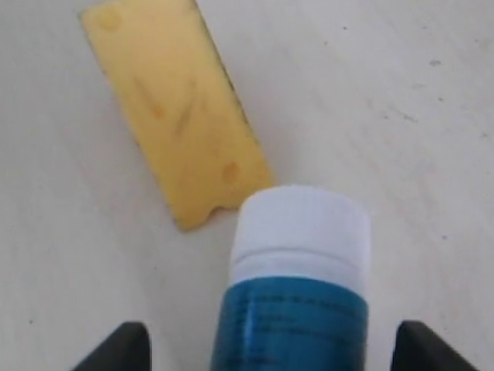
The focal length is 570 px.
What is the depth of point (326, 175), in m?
0.189
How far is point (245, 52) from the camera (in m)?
0.221
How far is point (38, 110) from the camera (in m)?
0.210
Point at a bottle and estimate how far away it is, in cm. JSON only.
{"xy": [289, 349], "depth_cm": 10.9}
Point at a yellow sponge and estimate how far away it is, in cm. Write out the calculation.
Position in the image: (173, 96)
Endpoints: (129, 124), (228, 79)
Size in the image = sqrt((228 - 129)^2 + (124 - 79)^2) = 109 px
Real size: about 3.3 cm
Distance = focal length * real size / size in the image = 570 * 3.3 / 109 = 17.3 cm
